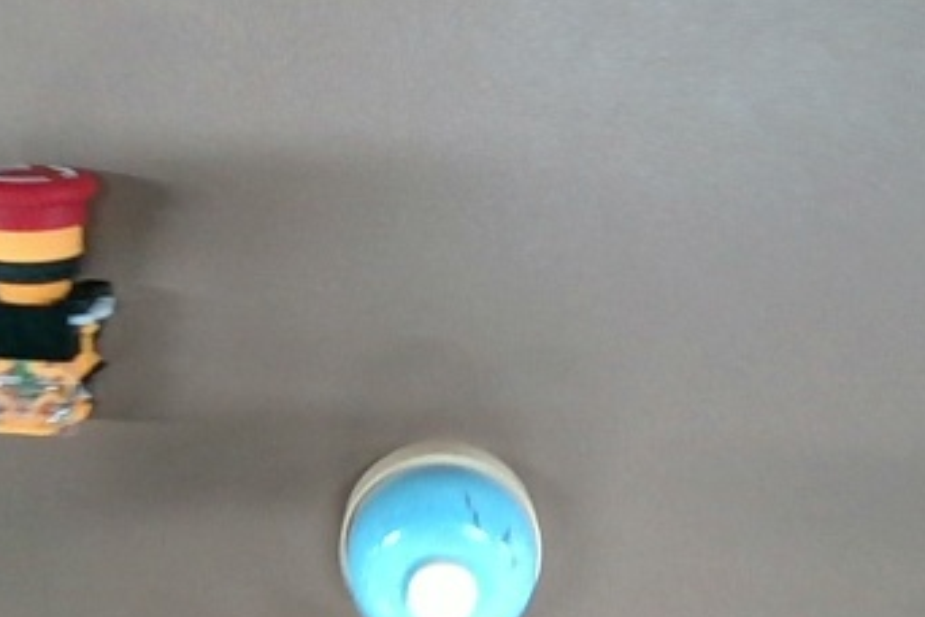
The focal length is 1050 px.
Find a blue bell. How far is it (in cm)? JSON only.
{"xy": [442, 550], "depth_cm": 30.6}
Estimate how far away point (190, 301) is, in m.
0.328
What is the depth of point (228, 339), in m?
0.330
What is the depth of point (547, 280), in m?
0.325
